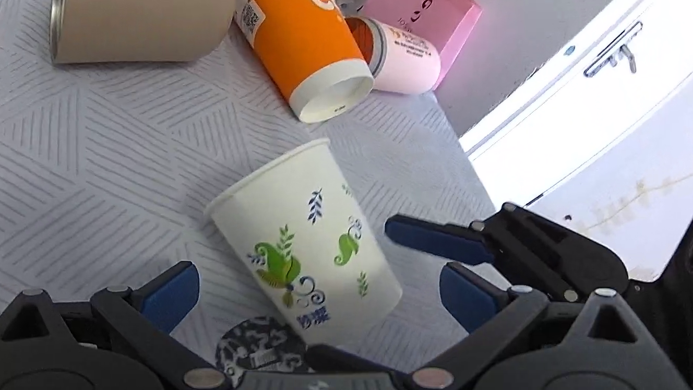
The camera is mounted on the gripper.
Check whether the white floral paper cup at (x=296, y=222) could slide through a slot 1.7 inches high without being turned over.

No

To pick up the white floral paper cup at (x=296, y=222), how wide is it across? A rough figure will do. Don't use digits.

Two inches

